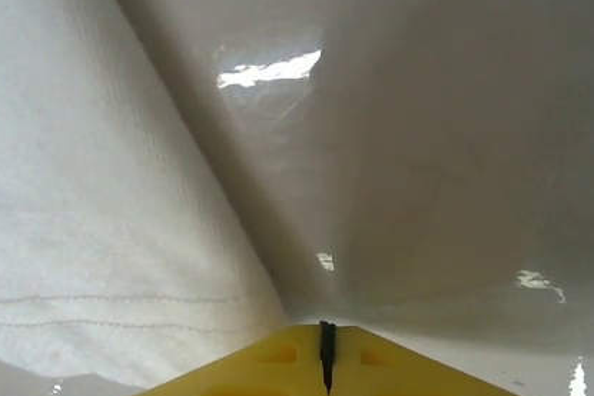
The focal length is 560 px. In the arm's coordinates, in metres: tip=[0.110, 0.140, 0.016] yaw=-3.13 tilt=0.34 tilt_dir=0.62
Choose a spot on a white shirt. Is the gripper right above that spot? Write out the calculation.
White shirt: at (27, 183)
Spot straight below the gripper: (343, 318)
Offset right in the picture ≈ -0.059 m
Offset up in the picture ≈ 0.019 m
Picture right, in the arm's axes = (cos(yaw), sin(yaw)) = (cos(-3.13), sin(-3.13)) = (-1.000, -0.012)
Picture up, in the arm's axes = (-sin(yaw), cos(yaw)) = (0.012, -1.000)
Move = offset right × picture right + offset up × picture up = -0.059 × (-1.000, -0.012) + 0.019 × (0.012, -1.000) = (0.059, -0.018) m
Target = tip + move = (0.110, 0.140) + (0.059, -0.018) = (0.169, 0.122) m
Length of the move = √(0.059² + (-0.018)²) = 0.062 m
Lined up (within 0.02 m)? 0.062 ≥ 0.02, so no
